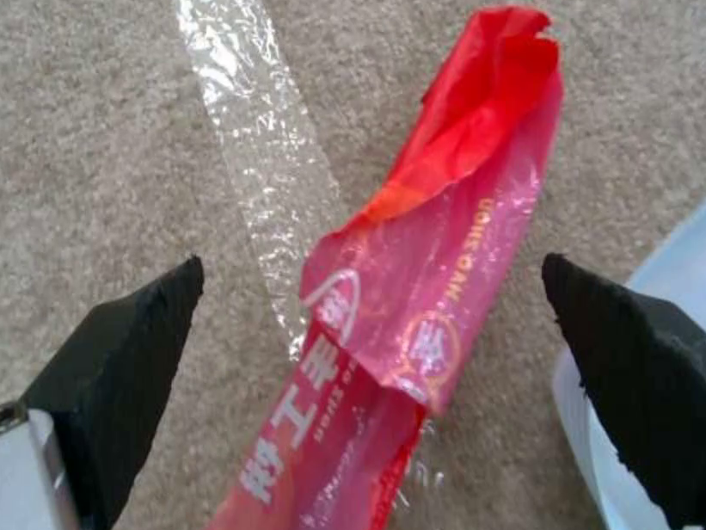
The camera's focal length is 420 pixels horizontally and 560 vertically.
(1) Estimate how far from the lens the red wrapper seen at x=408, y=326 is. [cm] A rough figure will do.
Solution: 12 cm
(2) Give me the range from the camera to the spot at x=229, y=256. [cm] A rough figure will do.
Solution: 16 cm
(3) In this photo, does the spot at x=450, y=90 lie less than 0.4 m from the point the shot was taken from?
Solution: yep
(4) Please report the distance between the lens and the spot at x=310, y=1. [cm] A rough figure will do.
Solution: 21 cm
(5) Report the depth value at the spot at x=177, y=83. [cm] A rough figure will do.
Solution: 19 cm
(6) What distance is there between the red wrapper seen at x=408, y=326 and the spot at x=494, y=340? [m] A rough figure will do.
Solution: 0.06 m
